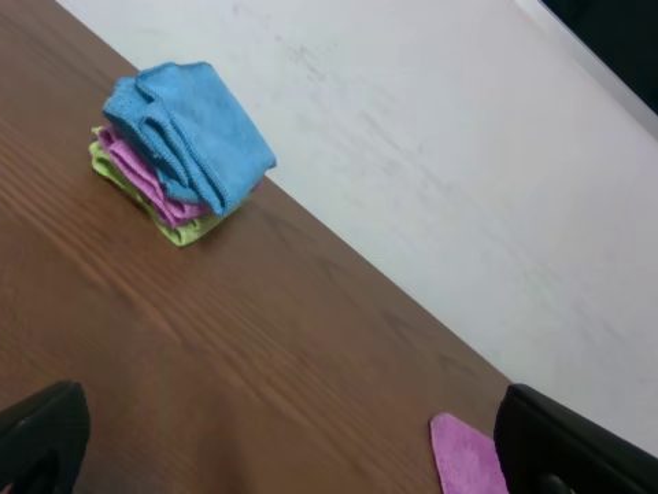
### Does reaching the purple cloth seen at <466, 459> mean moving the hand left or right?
Right

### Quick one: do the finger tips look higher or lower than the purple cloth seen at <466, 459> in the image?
Higher

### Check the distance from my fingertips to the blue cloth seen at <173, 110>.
12 inches

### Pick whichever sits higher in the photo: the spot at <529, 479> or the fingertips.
The fingertips

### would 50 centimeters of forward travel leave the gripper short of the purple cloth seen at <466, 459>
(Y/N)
N

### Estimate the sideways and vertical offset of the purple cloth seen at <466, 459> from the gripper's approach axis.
Right by 7 inches, down by 12 inches

